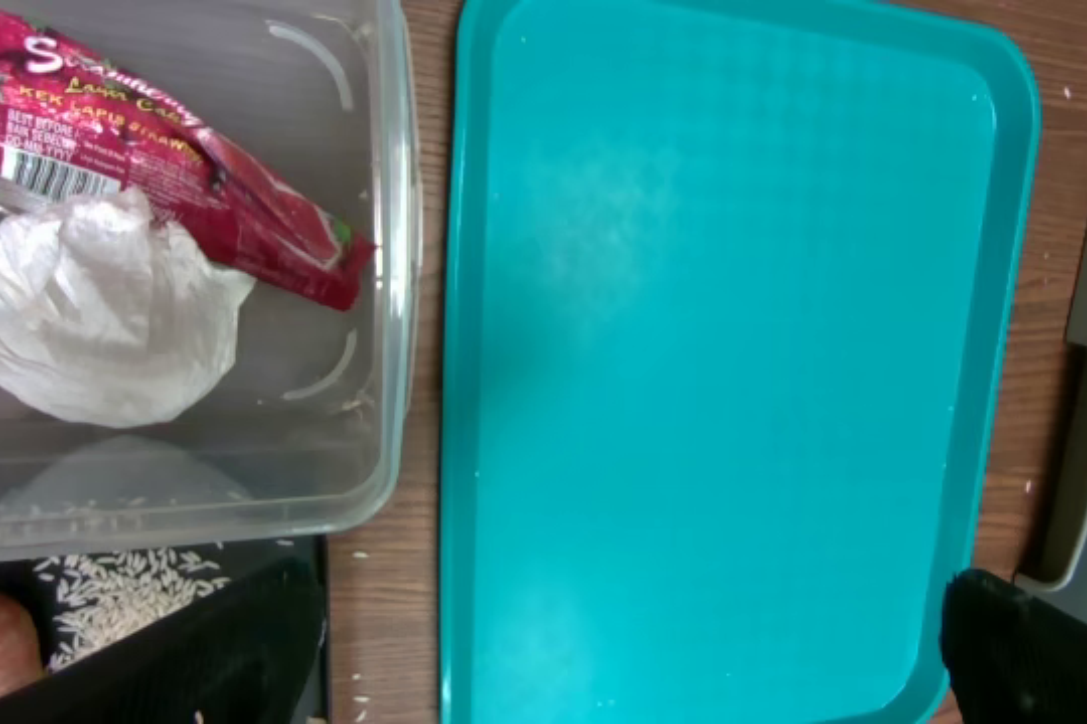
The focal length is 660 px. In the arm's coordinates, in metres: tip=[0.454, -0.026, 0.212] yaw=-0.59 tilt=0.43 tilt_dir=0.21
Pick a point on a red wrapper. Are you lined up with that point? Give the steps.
Red wrapper: pixel (93, 133)
Where the gripper would land: (487, 367)
Error right in the picture ≈ -0.136 m
Error up in the picture ≈ 0.091 m
Picture right, in the arm's axes = (cos(yaw), sin(yaw)) = (cos(-0.59), sin(-0.59)) = (0.831, -0.556)
Picture up, in the arm's axes = (-sin(yaw), cos(yaw)) = (0.556, 0.831)
Move = error right × picture right + error up × picture up = -0.136 × (0.831, -0.556) + 0.091 × (0.556, 0.831) = (-0.062, 0.151) m
Goal = tip + move = (0.454, -0.026) + (-0.062, 0.151) = (0.392, 0.125) m
Length of the move = √((-0.062)² + 0.151²) = 0.163 m
Lined up (within 0.02 m)? 0.163 ≥ 0.02, so no
